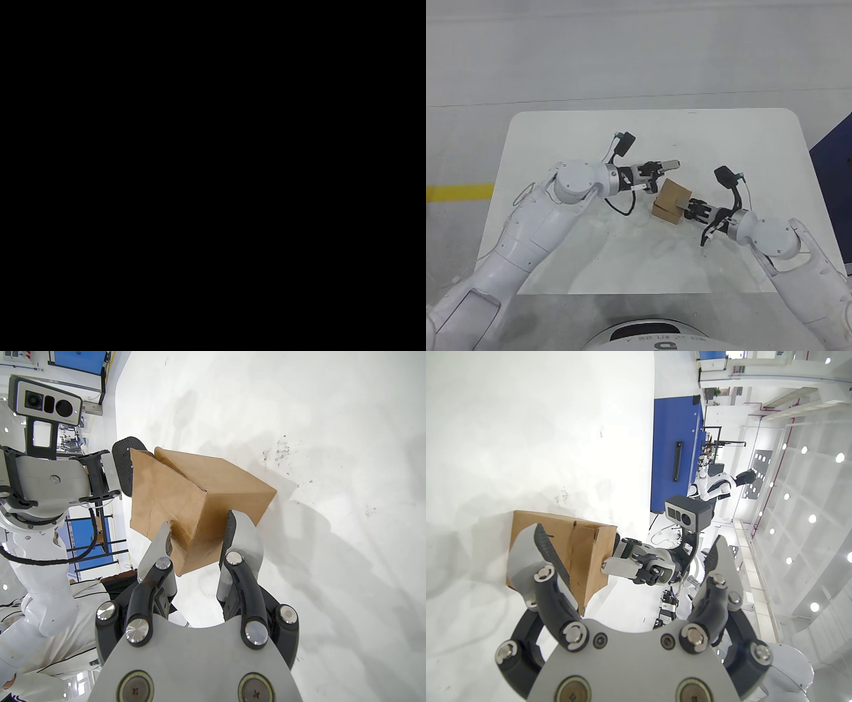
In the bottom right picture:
[request] From where this photo was taken, how far away is the carton at pixel [585, 557] (mm)? Digits only.
[reply] 160
[request] From where this photo was taken, how far away is point [642, 383] (mm)? Digits only.
[reply] 371
[request] From where this photo was taken, how far away is point [612, 410] (mm)? Digits only.
[reply] 285
[request] From where this photo was taken, how far away is point [491, 670] (mm)? Digits only.
[reply] 155
